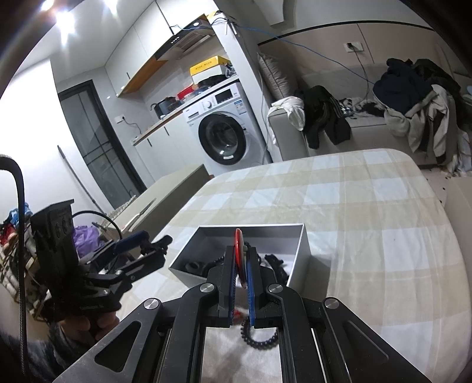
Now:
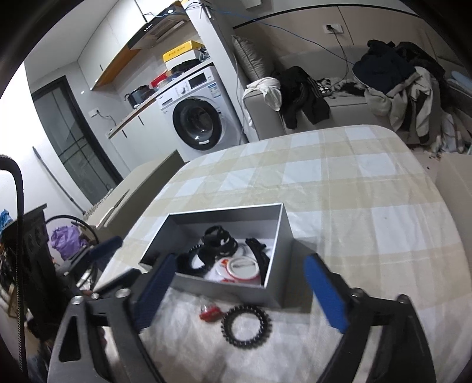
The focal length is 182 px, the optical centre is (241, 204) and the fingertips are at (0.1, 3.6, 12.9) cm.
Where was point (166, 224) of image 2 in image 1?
[196, 235]
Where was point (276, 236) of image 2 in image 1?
[297, 253]
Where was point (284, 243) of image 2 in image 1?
[303, 259]
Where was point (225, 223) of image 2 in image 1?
[250, 238]
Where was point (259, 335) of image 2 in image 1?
[274, 337]
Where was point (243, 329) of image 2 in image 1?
[260, 332]
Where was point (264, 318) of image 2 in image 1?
[280, 323]
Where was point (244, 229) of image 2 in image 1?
[267, 244]
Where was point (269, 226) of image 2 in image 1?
[290, 243]
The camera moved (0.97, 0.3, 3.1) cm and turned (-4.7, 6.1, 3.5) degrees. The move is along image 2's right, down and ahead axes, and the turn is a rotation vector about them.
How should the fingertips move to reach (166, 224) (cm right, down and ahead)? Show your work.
Match in image 1: (196, 235)
Lens distortion: too large to triangulate
Depth by eye ≈ 26.4 cm
Right of the camera ≈ -11.6 cm
Down from the camera ≈ 3.1 cm
Offset = (right, down, depth) - fingertips = (-11.6, 3.1, 26.4) - (0.1, 3.6, 12.9) = (-11.7, -0.5, 13.5) cm
Between the fingers? no
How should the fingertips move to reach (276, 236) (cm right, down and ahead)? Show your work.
Match in image 1: (297, 253)
Lens distortion: small
Corrected for the turn = (297, 253) rotated by (4.7, -6.1, -3.5) degrees = (278, 233)
Shift in y = 233 - 236 = -3 px, too small to triangulate
Depth by eye ≈ 16.2 cm
Right of the camera = (x - centre x) × depth / focal length = (276 - 241) × 16.2 / 182 = 3.1 cm
Down from the camera = (y - centre y) × depth / focal length = (236 - 204) × 16.2 / 182 = 2.8 cm
Offset = (right, down, depth) - fingertips = (3.1, 2.8, 16.2) - (0.1, 3.6, 12.9) = (3.0, -0.8, 3.3) cm
Between the fingers? no
